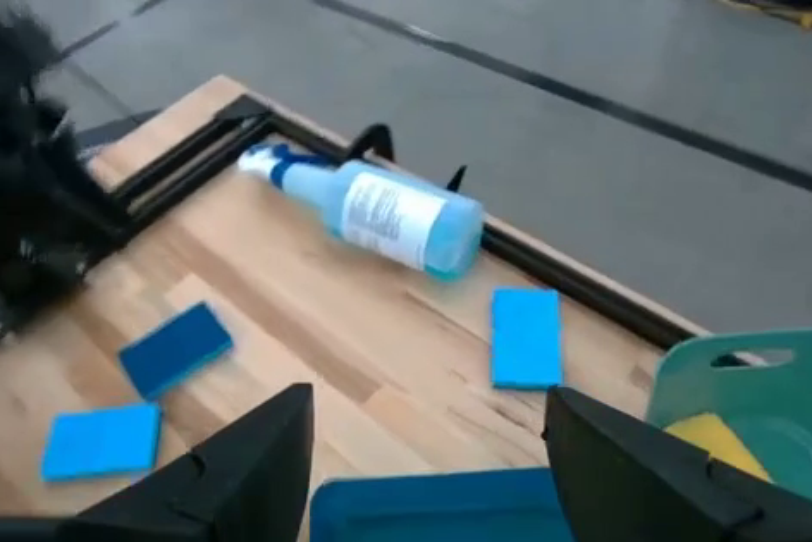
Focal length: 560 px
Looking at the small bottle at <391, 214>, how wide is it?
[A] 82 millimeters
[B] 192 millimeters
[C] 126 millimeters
[A] 82 millimeters
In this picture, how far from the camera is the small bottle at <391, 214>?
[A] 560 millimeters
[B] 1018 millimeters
[A] 560 millimeters
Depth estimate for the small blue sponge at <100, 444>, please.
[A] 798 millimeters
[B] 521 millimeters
[B] 521 millimeters
